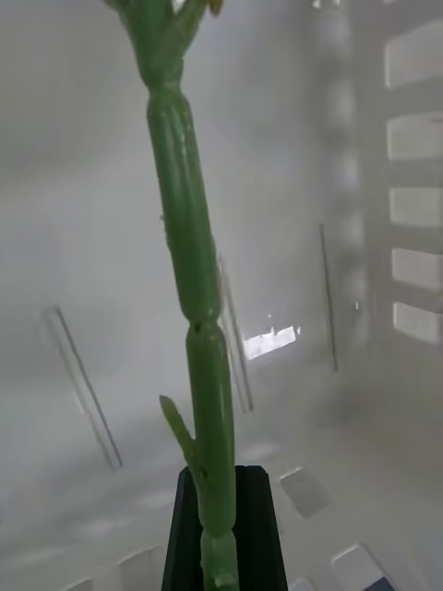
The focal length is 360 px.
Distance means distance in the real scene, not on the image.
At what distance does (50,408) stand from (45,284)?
4.5cm

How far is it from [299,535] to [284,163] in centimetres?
14.6

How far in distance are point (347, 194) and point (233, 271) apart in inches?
2.20

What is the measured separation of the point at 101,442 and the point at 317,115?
0.149 m

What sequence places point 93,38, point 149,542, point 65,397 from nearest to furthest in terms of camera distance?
1. point 93,38
2. point 65,397
3. point 149,542

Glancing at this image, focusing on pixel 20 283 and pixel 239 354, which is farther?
pixel 239 354

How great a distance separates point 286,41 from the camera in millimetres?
124

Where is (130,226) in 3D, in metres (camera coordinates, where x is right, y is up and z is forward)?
(-0.029, 0.024, 0.122)

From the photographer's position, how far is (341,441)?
17.3 cm

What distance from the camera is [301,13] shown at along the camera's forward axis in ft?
0.403

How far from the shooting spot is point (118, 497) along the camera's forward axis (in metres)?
0.149

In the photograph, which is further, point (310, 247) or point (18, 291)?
point (310, 247)

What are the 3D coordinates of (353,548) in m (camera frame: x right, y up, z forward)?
(0.052, -0.096, 0.136)

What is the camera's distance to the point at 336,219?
0.148 m

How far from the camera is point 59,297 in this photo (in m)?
0.119

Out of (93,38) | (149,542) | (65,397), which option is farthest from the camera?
(149,542)

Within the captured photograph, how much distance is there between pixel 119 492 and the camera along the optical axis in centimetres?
14.8

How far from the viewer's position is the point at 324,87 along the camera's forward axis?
0.432ft

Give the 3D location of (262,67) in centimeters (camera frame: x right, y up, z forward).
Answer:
(1.6, 7.9, 12.3)

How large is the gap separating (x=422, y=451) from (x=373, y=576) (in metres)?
0.056

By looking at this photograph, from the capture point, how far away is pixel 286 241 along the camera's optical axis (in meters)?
0.144

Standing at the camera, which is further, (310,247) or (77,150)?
(310,247)

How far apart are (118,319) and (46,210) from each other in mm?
43
